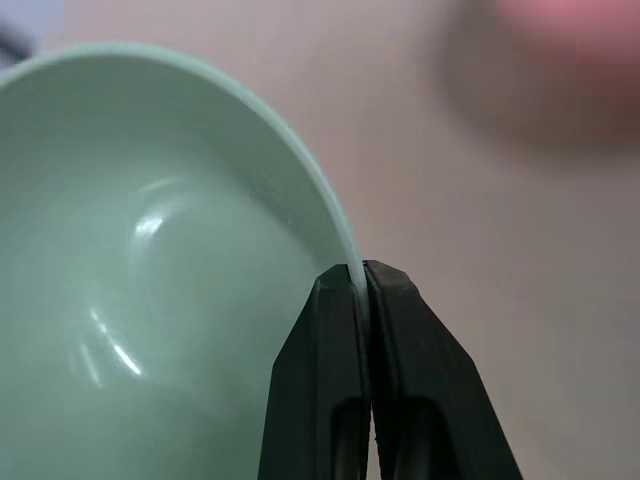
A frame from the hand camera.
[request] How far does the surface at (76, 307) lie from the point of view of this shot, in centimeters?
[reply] 13.7 centimeters.
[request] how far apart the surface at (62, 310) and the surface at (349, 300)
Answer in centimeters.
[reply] 11.5 centimeters.
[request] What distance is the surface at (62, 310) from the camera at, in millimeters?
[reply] 136 millimeters.
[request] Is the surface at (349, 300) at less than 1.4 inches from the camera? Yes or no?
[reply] No.
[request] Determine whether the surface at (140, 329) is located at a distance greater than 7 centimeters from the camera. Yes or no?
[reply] Yes.
